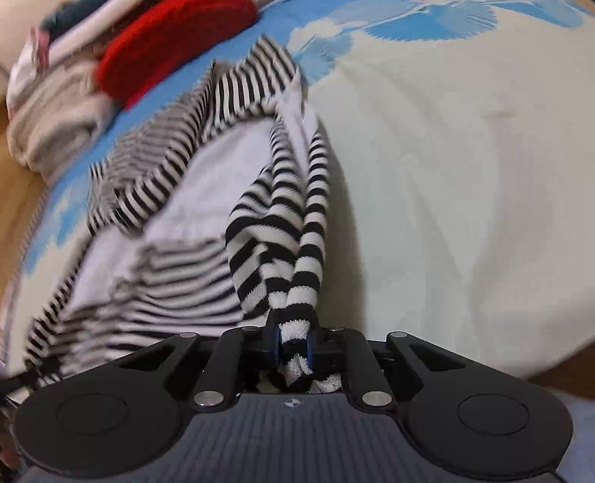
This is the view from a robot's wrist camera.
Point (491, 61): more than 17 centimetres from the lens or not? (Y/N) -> Y
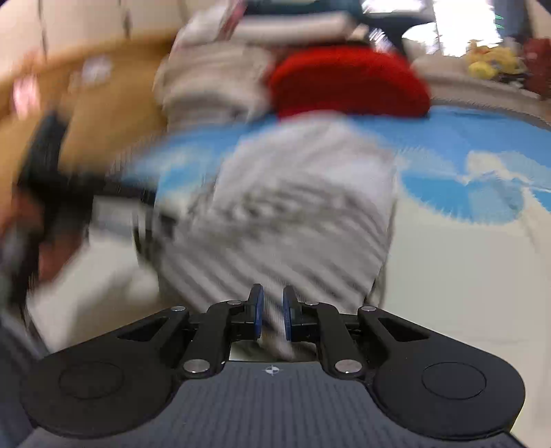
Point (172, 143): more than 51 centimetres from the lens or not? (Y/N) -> Y
